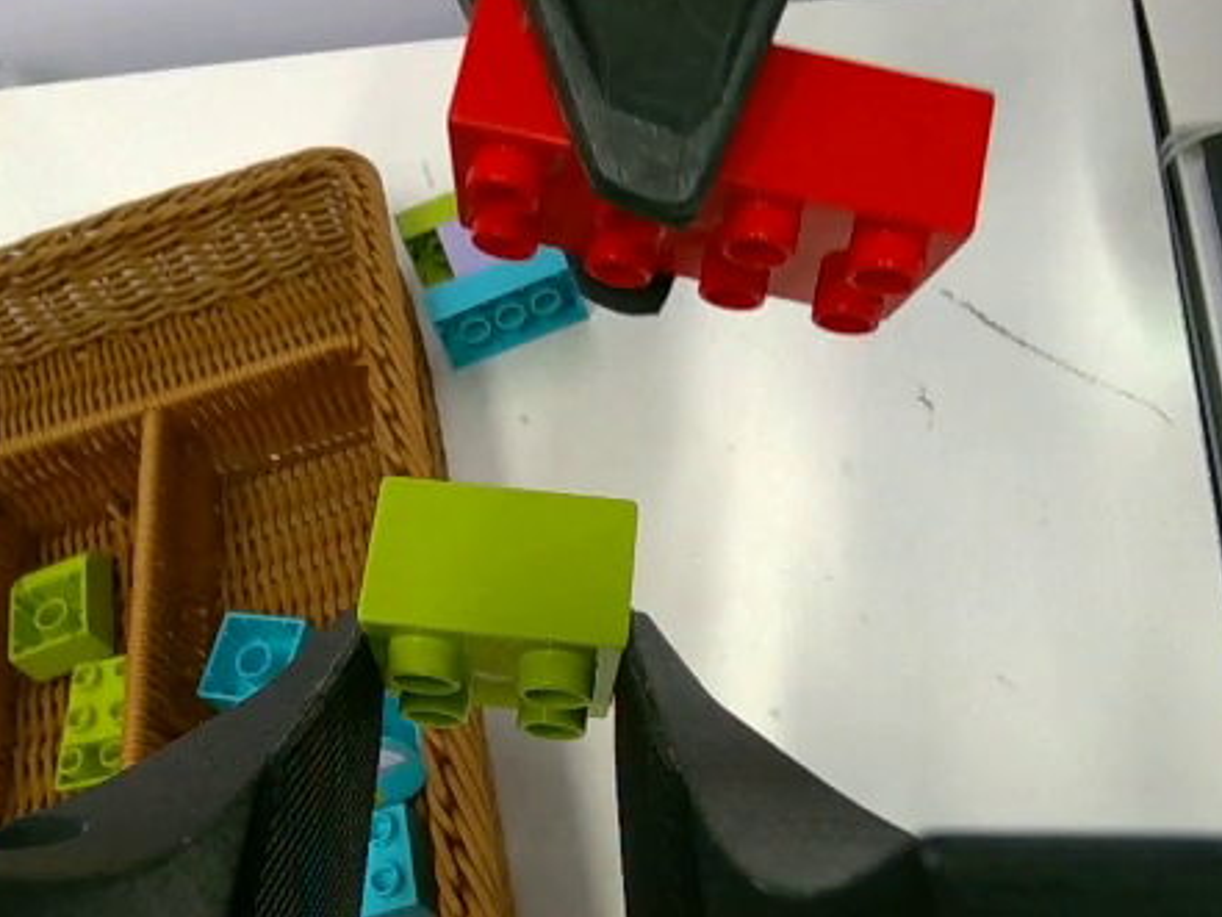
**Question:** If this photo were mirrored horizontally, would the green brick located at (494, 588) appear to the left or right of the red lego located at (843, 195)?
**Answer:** right

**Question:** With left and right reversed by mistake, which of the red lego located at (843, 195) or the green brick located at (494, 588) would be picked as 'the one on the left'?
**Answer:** the red lego

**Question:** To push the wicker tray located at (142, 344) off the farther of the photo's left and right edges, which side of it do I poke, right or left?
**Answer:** left

